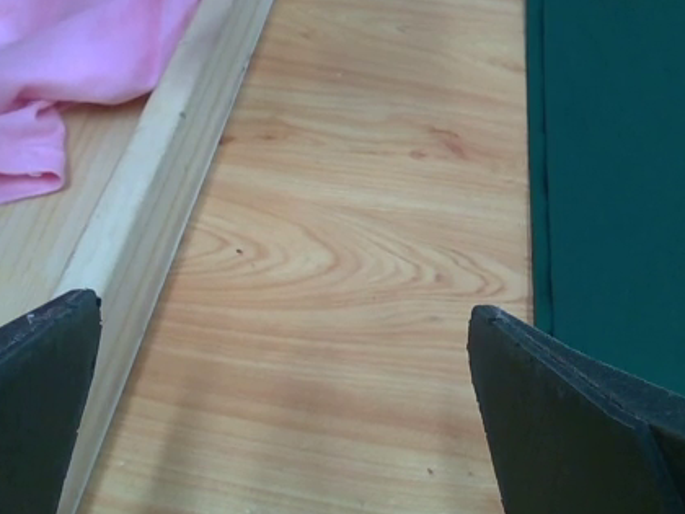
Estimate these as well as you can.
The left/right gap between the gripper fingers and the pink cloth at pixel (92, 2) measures 4.1 in left.
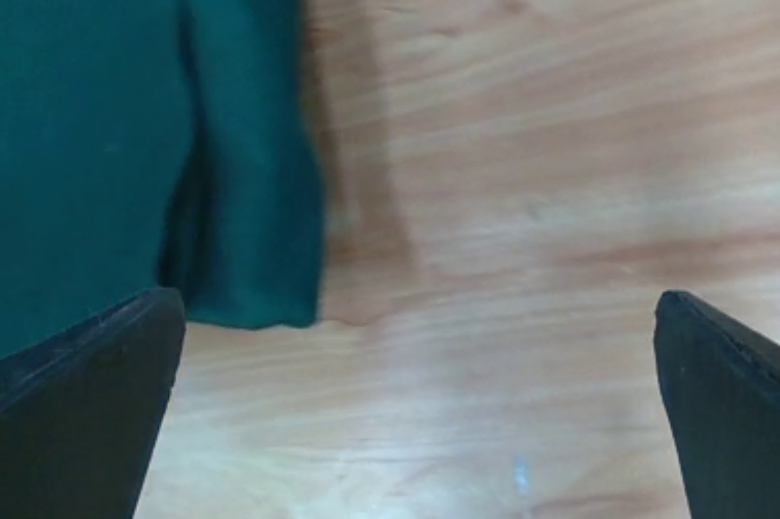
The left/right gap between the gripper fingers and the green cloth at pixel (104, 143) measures 5.2 in left.
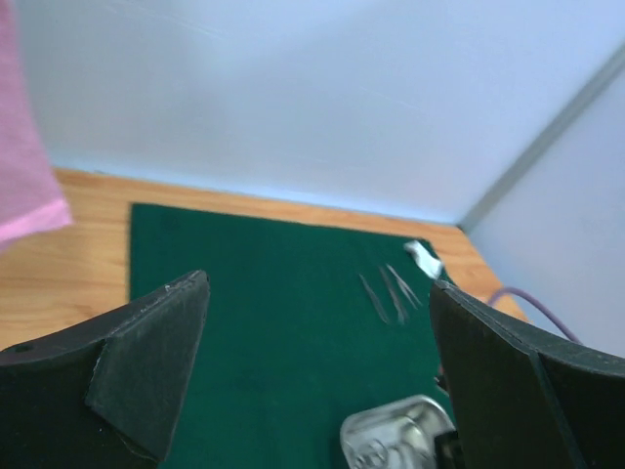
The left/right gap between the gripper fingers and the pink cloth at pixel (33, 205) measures 7.9 in left.
